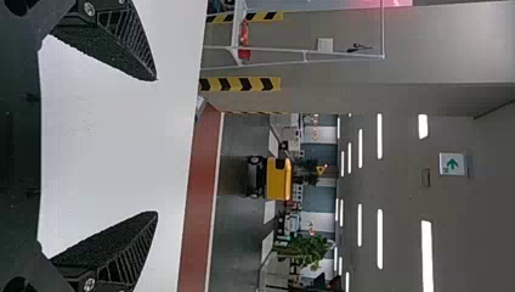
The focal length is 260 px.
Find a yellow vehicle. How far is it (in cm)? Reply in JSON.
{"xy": [269, 169], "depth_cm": 463.2}
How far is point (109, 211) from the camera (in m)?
0.37
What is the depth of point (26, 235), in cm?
10.3
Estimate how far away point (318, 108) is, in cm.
273.9
